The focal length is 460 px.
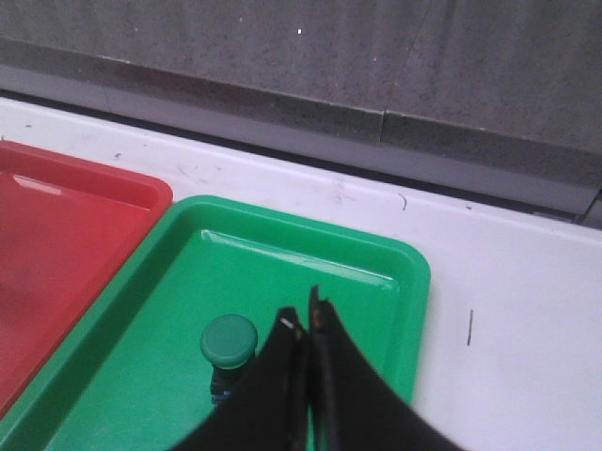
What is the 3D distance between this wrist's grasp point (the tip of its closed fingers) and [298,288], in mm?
318

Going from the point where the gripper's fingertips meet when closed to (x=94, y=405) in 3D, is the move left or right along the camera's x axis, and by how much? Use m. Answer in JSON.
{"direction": "left", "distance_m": 0.152}

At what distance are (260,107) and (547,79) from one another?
0.336 m

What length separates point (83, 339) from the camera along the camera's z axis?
0.349 m

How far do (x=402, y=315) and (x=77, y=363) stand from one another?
25.7cm

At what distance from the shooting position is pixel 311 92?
0.511 meters

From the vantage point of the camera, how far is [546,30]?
2.120 ft

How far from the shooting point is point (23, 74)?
0.622 m

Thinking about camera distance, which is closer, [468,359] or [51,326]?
[51,326]

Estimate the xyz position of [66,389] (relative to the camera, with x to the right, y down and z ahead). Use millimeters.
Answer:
(-166, 126, 335)

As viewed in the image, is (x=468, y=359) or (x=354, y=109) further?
(x=354, y=109)

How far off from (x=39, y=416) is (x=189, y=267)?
6.68 inches

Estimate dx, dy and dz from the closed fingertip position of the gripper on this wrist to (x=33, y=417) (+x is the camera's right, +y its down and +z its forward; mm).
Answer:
(-179, 103, 194)

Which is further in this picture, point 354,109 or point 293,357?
point 354,109

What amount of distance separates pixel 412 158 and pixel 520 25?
0.305m

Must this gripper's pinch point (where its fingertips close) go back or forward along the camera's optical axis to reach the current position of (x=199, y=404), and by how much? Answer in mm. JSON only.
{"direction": "forward", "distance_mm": 232}

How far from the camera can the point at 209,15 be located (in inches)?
25.50

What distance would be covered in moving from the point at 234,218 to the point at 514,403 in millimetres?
291

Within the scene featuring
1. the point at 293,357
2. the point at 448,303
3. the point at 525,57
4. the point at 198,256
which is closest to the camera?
the point at 293,357

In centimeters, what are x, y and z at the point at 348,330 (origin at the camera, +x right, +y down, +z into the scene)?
(4.4, 10.1, 40.3)

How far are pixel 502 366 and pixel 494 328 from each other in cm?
3.6

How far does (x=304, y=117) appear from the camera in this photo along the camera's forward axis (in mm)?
521

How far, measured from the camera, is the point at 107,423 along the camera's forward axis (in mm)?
334

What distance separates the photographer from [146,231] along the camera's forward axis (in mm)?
436

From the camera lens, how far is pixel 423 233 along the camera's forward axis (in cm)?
48.9

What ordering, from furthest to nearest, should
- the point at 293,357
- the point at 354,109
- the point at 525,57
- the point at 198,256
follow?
the point at 525,57 > the point at 354,109 > the point at 198,256 > the point at 293,357

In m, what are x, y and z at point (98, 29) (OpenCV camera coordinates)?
(-0.257, -0.238, 0.600)
